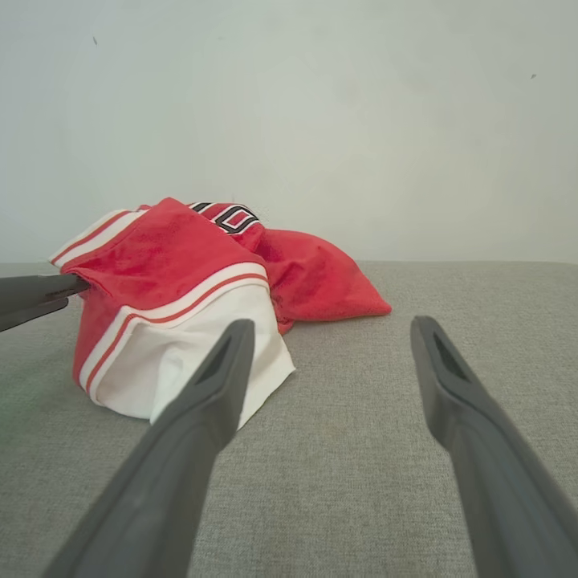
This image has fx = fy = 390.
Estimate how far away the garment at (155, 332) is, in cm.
28.5
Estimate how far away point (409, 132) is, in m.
0.548
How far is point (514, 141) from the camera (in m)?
0.552
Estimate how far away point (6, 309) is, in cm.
20.5
